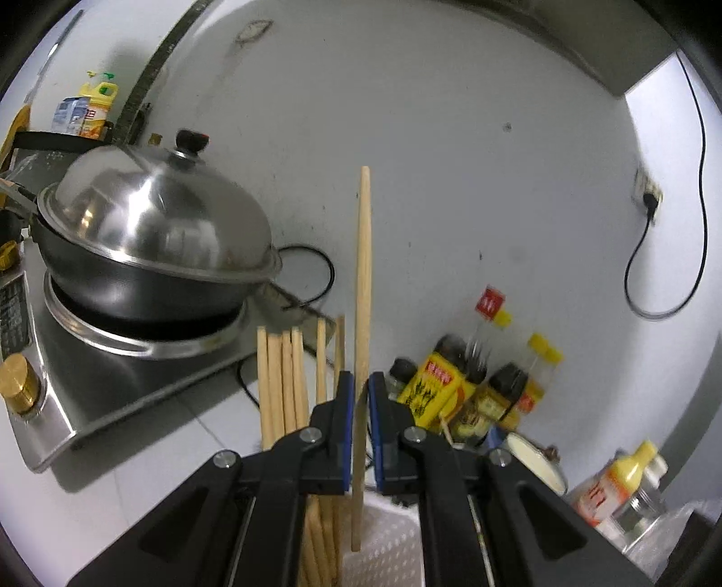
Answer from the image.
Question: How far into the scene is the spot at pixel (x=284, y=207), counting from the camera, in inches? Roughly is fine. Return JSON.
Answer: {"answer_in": 19}

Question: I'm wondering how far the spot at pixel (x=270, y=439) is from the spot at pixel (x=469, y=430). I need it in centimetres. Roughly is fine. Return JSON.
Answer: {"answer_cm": 37}

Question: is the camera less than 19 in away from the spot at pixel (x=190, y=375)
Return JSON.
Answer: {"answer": true}

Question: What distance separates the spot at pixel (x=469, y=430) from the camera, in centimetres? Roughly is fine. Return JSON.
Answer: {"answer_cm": 38}

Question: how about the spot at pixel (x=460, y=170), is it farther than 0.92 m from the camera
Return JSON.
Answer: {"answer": false}

